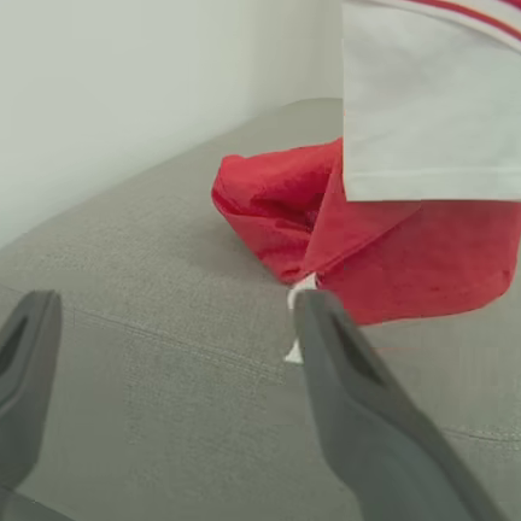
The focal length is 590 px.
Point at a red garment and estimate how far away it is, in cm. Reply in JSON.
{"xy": [411, 257], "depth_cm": 37.0}
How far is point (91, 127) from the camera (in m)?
0.782
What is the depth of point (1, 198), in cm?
67.3
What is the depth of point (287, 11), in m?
1.272
